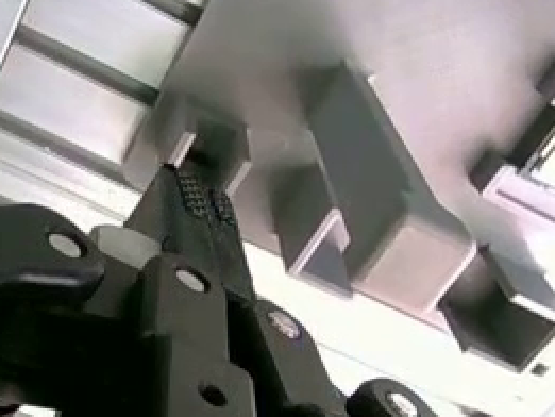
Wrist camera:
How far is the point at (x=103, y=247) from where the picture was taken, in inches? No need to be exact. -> Depth: 5 inches.
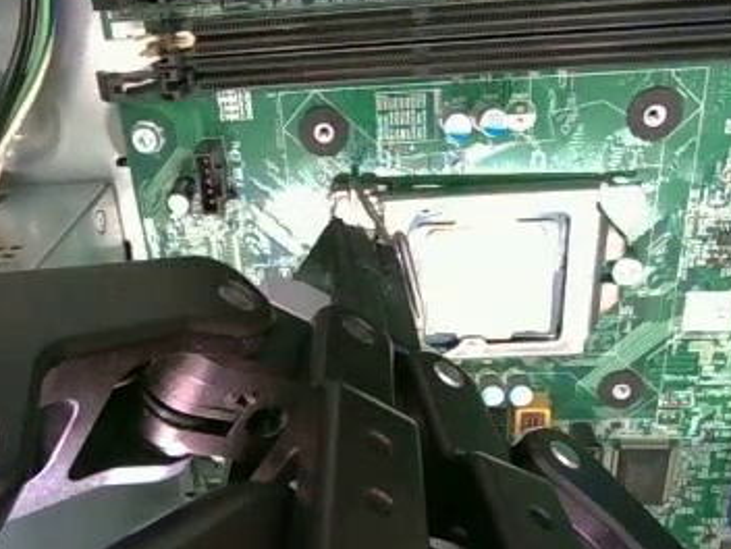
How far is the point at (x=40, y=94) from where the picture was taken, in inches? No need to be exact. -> Depth: 8 inches.
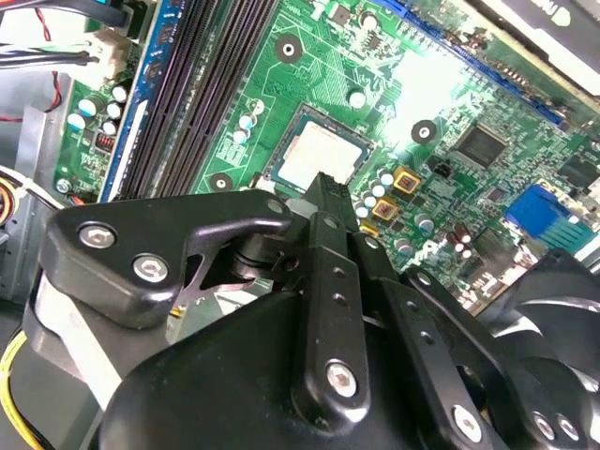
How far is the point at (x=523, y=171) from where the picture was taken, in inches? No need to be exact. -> Depth: 8 inches.
